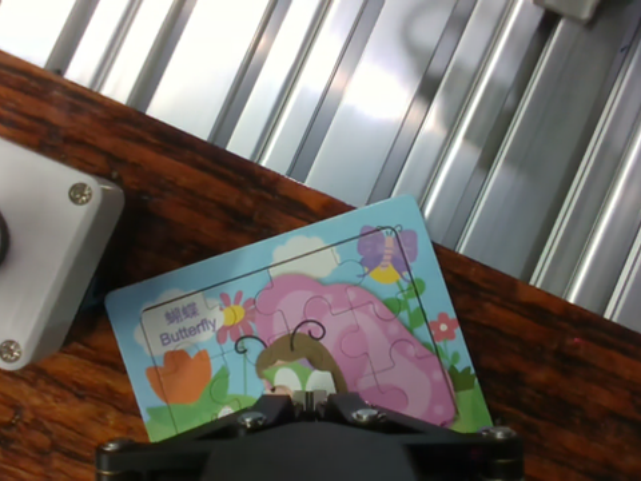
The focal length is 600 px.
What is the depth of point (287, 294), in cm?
27.3
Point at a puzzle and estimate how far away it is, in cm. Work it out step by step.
Location: (314, 311)
Opposite edges: (142, 411), (451, 308)
Apparent size = sqrt((451 - 142)^2 + (411 - 308)^2) = 326 px
Physical size: about 14.7 cm
Depth = focal length * physical size / apparent size = 600 * 14.7 / 326 = 27.1 cm
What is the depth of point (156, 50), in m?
0.279
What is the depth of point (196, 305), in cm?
27.0
